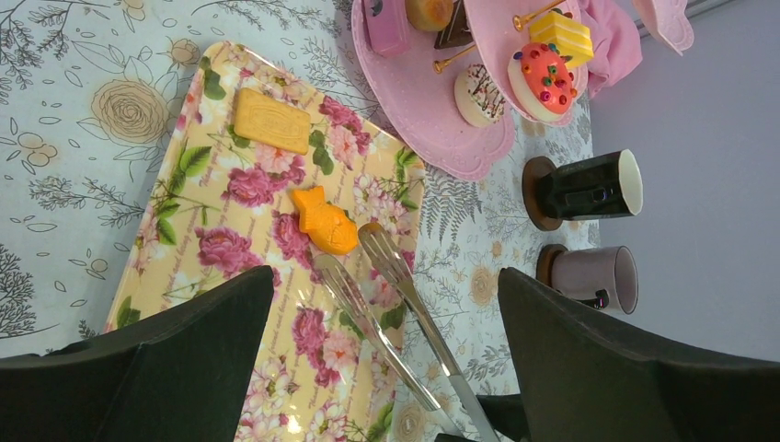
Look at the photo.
Horizontal position check: is the red cake near (x=545, y=77) right or left of the yellow biscuit near (x=270, y=121) in the image?
Answer: Right.
To head to the orange fish-shaped cake near (x=325, y=222), should the yellow cake near (x=562, y=35) move down or up in the image?
Answer: Down.
in this photo, which way does the yellow cake near (x=562, y=35) have to slide to end up at the yellow biscuit near (x=270, y=121): right or left?
Answer: Left.
Vertical direction only, in the image: which way is the yellow biscuit near (x=270, y=121) from the orange fish-shaped cake near (x=325, y=222), up or down?
Answer: Up.
Is the width of the orange fish-shaped cake near (x=325, y=222) too great for fingers that open to 20 mm? (Y/N)
Answer: Y.
Considering only the image's vertical axis, to reach the red cake near (x=545, y=77), which way does the orange fish-shaped cake near (x=325, y=222) need to move?
Answer: Up.
Which side of the image would the orange fish-shaped cake near (x=325, y=222) move toward on its way to the red cake near (x=545, y=77), the left or the right?
Answer: Right.
